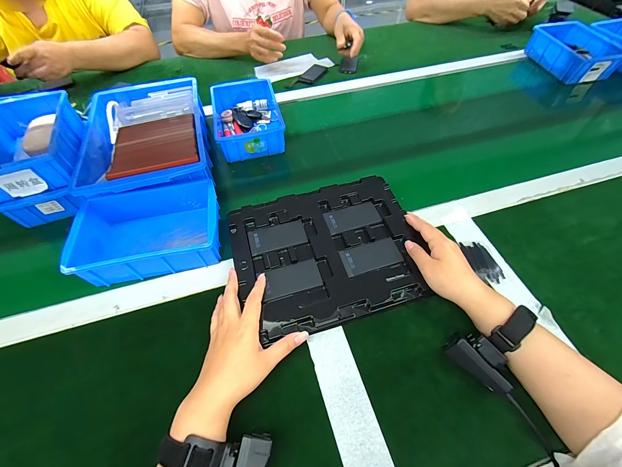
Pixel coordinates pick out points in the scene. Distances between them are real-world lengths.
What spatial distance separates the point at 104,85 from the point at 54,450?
2.766 ft

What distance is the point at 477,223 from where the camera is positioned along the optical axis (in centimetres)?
46.0

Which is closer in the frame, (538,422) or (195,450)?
(195,450)

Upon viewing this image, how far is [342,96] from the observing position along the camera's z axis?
70.6cm

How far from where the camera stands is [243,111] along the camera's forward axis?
2.077ft

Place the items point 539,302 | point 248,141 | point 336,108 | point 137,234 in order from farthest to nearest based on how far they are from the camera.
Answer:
point 336,108
point 248,141
point 137,234
point 539,302

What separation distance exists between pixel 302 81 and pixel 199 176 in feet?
1.46

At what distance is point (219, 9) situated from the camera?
88.2 cm

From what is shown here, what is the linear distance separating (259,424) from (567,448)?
33.1cm

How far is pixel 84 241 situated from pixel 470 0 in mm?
1222

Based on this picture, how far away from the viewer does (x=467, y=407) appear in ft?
1.04

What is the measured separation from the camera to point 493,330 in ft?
1.04

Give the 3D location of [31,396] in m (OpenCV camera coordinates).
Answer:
(-0.326, 0.190, 0.321)

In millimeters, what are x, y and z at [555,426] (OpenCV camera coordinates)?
(267, 211, 301)

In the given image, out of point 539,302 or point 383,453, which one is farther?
point 539,302

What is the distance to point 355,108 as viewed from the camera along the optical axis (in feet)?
2.20

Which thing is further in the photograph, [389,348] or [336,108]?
[336,108]

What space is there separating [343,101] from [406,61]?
11.72 inches

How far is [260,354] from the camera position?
31.3 cm

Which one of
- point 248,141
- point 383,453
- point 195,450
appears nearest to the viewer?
point 195,450

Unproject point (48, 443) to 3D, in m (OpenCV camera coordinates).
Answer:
(-0.287, 0.229, 0.301)

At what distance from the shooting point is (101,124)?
55.3cm

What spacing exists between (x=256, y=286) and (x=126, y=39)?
873 mm
